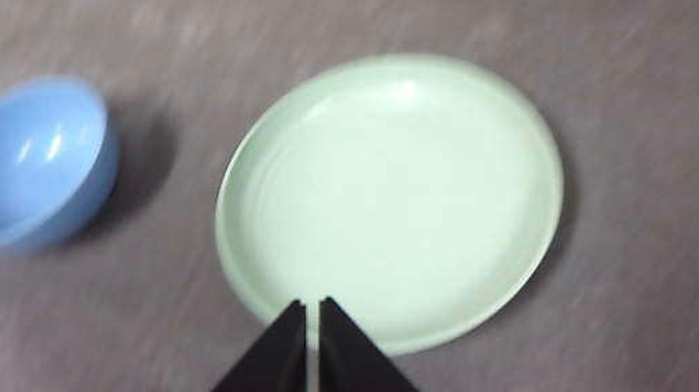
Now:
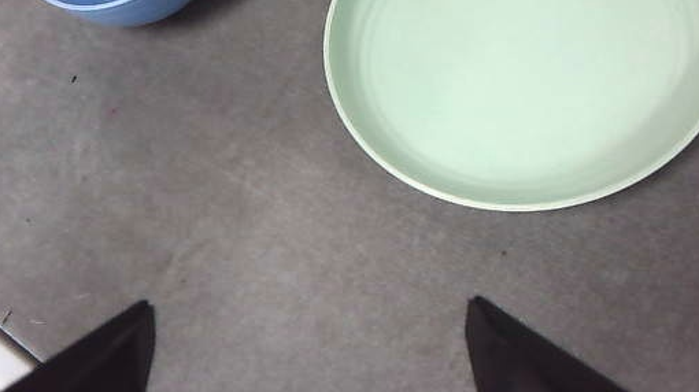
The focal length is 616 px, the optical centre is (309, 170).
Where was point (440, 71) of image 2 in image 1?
[325, 236]
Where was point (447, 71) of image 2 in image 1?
[331, 235]
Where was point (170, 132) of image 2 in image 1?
[85, 341]
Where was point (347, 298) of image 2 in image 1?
out of view
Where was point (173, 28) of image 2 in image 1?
[82, 243]
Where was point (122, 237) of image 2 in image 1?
out of view
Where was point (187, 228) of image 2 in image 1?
out of view
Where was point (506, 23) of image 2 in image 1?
[371, 187]
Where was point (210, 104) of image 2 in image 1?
[122, 307]
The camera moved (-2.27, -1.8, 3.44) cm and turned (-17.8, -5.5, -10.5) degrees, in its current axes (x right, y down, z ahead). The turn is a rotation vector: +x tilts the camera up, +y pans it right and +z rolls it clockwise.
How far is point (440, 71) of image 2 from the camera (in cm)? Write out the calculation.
Same point in image 1: (325, 236)
Lens distortion: small
Without the rotation = (325, 236) rotated by (17.8, 5.5, 10.5) degrees = (391, 51)
Disparity in x = 391 − 440 = -49 px
Pixels from centre = 391 − 309 = 82 px
Depth = (focal length × move right − pixels from centre × move ahead) / disparity = (616 × (-2.27) − 82 × 3.44) / (-49) = (-1398.32 − 282.08) / (-49) = -1680.4 / (-49) = 34.3 cm
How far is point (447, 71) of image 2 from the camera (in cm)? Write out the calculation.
Same point in image 1: (331, 235)
Lens distortion: small
Without the rotation = (331, 235) rotated by (17.8, 5.5, 10.5) degrees = (397, 51)
Disparity in x = 397 − 447 = -50 px
Pixels from centre = 397 − 309 = 88 px
Depth = (focal length × move right − pixels from centre × move ahead) / disparity = (616 × (-2.27) − 88 × 3.44) / (-50) = (-1398.32 − 302.72) / (-50) = -1701.04 / (-50) = 34.0 cm
